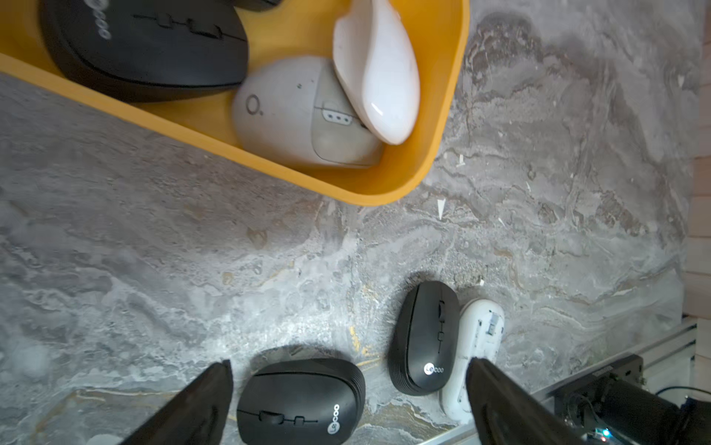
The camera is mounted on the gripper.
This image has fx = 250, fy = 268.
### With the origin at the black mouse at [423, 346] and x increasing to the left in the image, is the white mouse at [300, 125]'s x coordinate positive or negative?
positive

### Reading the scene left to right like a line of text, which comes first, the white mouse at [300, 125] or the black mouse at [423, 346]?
the white mouse

